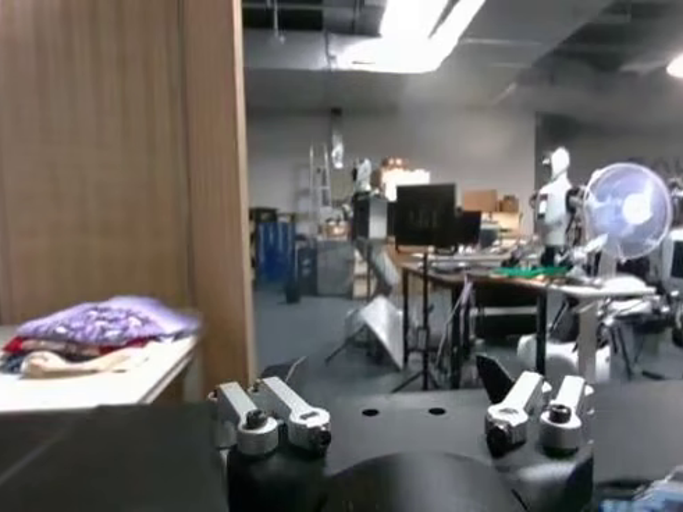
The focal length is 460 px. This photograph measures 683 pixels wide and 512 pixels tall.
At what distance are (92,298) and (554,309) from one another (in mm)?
2769

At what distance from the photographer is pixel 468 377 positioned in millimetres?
2920

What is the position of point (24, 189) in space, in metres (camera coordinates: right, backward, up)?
(-0.856, -1.301, 0.179)

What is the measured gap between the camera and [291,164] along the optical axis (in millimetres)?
7898

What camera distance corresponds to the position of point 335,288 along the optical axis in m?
6.529

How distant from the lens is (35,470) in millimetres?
485

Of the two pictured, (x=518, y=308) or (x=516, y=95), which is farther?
(x=516, y=95)

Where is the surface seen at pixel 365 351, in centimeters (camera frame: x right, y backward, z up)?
(19.9, -370.5, -77.1)

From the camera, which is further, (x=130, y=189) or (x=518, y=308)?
(x=518, y=308)

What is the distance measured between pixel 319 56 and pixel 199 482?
6.448m

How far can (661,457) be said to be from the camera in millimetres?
463

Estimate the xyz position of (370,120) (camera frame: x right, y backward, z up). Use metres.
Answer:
(0.502, -7.642, 2.260)

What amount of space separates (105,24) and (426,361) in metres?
1.946

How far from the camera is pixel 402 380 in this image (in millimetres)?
3029

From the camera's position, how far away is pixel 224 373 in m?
1.141

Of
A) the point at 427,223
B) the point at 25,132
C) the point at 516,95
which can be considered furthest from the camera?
the point at 516,95

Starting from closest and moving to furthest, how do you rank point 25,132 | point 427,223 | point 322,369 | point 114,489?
point 114,489 → point 25,132 → point 427,223 → point 322,369

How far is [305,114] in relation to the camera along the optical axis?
7.816 meters

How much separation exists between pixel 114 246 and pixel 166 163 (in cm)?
28.6

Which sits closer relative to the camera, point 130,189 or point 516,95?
point 130,189

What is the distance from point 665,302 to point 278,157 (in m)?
6.967

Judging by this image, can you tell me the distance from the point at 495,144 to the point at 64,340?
7.467 metres

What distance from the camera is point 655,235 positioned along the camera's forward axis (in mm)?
1557
